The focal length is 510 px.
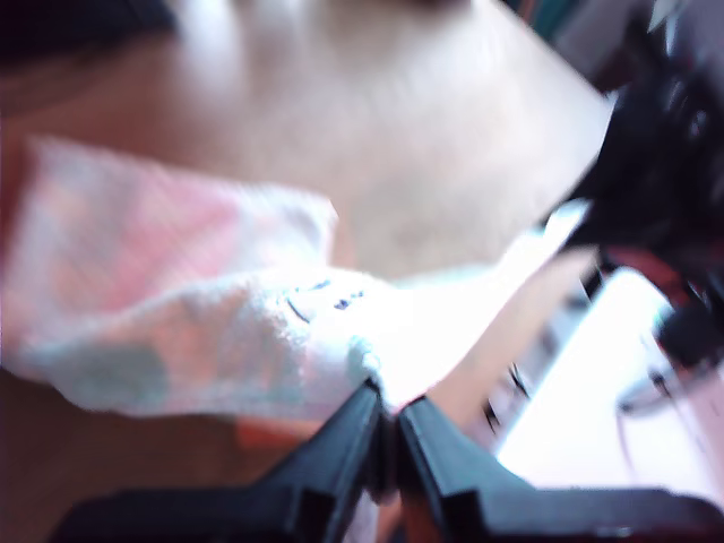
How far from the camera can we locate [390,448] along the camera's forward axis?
0.372ft

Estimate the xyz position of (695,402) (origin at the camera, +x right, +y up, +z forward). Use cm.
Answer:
(31.2, -11.9, 49.3)

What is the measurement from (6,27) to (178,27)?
0.446 feet

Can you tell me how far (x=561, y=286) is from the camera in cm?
50.5

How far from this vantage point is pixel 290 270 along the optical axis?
0.398 meters

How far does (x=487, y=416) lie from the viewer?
15.96 inches

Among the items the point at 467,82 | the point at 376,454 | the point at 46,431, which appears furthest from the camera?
the point at 467,82

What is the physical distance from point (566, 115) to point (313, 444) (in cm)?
65.2

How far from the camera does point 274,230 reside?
0.410 metres

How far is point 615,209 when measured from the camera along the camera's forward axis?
0.778 feet

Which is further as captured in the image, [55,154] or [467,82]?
[467,82]

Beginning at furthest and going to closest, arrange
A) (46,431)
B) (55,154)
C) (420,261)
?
1. (420,261)
2. (55,154)
3. (46,431)

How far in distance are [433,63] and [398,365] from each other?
54.7 cm

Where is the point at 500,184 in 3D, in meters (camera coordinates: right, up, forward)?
(0.138, 0.098, 0.540)

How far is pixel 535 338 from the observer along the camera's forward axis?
0.461 meters

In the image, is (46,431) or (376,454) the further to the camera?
(46,431)

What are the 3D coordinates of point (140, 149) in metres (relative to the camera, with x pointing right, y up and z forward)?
(-0.177, 0.099, 0.397)

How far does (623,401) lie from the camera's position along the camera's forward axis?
462 millimetres

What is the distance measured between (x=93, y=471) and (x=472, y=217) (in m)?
0.372

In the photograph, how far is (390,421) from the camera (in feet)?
0.372

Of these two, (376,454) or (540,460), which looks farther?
(540,460)

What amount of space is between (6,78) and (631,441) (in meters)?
0.580
